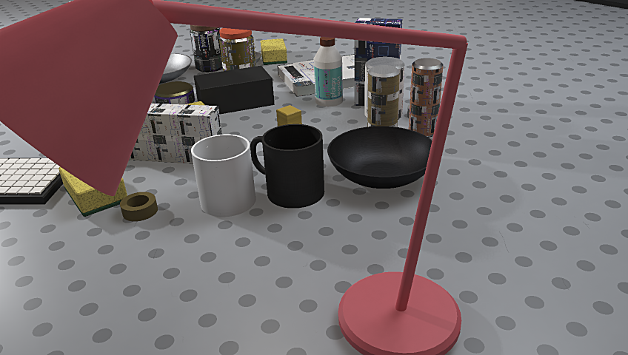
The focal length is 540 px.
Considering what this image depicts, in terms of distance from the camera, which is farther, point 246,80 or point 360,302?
point 246,80

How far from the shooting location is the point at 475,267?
0.665 metres

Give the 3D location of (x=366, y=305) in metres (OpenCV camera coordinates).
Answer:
(0.057, 0.140, 0.592)

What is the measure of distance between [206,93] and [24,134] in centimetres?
85.4

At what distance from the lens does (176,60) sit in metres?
1.354

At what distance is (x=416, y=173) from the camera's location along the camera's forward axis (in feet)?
2.563

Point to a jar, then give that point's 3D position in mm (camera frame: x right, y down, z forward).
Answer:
(206, 48), at (-259, -311, 1298)

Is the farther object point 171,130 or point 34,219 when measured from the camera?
point 171,130

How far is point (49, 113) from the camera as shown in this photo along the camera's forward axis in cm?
24.6

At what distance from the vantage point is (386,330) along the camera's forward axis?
0.558 metres

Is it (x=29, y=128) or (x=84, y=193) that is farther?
(x=84, y=193)

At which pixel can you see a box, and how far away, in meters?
[235,89], 1.091 meters

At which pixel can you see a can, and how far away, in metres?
[383, 96], 0.902 metres

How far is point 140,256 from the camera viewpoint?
2.334ft

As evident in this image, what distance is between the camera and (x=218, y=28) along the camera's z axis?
4.288 feet

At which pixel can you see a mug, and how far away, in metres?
(293,167), 0.760 metres

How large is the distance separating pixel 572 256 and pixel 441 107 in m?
0.321

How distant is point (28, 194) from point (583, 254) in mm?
798

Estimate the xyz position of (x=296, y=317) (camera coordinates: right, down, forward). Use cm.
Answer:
(-2.0, 15.7, 60.4)

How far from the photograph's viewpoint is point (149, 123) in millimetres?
900

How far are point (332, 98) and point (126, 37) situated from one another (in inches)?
33.63
